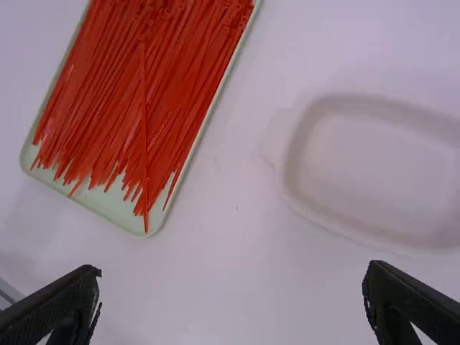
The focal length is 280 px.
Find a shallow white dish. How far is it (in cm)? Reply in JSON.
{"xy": [368, 164], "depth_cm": 30.6}
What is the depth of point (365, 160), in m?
0.307
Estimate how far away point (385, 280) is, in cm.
8.3
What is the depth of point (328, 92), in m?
0.291
